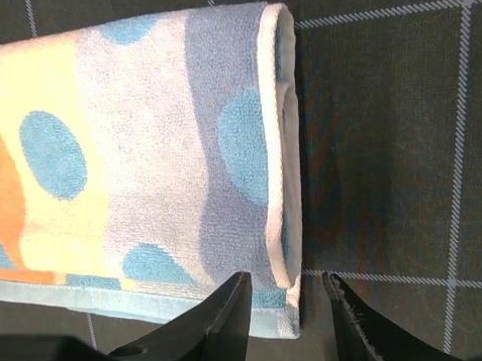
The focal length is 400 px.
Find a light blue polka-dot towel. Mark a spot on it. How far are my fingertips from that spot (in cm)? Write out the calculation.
Where the fingertips would meet: at (284, 285), depth ~ 14.9 cm
Light blue polka-dot towel: at (150, 164), depth ~ 17.9 cm
Ahead = object depth - fingertip depth = 17.9 - 14.9 = 3.0 cm
Right of the fingertips ~ -6.2 cm
Down from the fingertips ~ -5.1 cm
Straight-line distance = sqrt(ahead**2 + right**2 + down**2) = sqrt(3.0**2 + (-6.2)**2 + (-5.1)**2) = 8.6 cm
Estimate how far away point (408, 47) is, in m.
0.150
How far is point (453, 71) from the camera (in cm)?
14.7
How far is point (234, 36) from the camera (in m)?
0.148
